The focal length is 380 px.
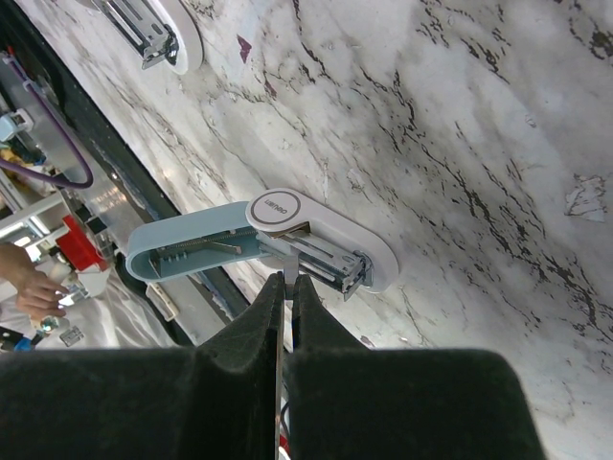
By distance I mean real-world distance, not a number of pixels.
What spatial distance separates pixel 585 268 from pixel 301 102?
9.7 cm

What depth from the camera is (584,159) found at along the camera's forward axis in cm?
7.7

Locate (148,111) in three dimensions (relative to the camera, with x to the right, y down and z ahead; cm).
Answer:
(-10.2, -7.7, 23.6)

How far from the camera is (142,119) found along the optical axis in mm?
254

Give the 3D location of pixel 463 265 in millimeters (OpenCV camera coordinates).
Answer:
(49, 11, 120)

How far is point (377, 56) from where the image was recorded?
9.8cm

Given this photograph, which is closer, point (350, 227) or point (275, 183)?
point (350, 227)

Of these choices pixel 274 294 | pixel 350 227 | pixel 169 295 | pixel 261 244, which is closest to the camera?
pixel 274 294

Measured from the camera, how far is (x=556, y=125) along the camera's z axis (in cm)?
7.7

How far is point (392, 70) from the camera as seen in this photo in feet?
0.319

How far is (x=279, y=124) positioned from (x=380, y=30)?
6.1 centimetres

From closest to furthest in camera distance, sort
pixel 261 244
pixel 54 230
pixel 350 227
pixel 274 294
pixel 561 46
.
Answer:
pixel 561 46, pixel 274 294, pixel 350 227, pixel 261 244, pixel 54 230

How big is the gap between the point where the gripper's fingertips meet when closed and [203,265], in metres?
0.043

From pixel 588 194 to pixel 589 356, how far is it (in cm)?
5.3

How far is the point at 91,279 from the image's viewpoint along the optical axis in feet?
3.694

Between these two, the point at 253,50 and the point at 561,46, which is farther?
the point at 253,50

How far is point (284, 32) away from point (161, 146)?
0.168 m

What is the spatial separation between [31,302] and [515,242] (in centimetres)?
101.0

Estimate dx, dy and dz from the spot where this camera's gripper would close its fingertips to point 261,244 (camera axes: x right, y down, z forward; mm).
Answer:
(-16, -14, 19)

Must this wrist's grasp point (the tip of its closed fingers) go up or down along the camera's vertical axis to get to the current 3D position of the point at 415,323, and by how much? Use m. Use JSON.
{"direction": "down", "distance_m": 0.019}

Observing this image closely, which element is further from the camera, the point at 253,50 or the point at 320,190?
the point at 320,190

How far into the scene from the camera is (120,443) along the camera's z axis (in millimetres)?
28

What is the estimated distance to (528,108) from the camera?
79 mm

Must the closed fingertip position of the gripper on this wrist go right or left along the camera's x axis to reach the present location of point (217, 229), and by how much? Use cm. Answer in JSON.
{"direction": "left", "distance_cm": 3.3}

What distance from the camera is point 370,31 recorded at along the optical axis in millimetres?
95

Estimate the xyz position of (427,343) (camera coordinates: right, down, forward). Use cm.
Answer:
(5.1, 4.8, 16.2)

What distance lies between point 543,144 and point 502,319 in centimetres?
6.3
